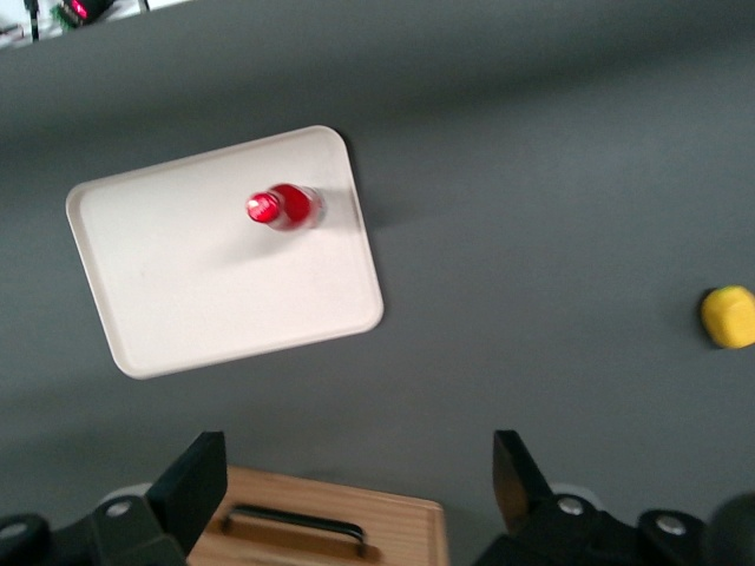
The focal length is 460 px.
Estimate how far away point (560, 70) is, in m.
0.545
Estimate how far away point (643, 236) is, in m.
0.573
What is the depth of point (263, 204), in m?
0.395
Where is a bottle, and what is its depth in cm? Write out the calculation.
Pixel: (287, 206)
Edges: (285, 184), (285, 230)
Size in pixels = 230 - 184 = 46 px
Actual size ≈ 4.4 cm
Distance from the camera = focal length × actual size / size in pixels = 460 × 4.4 / 46 = 44.0 cm
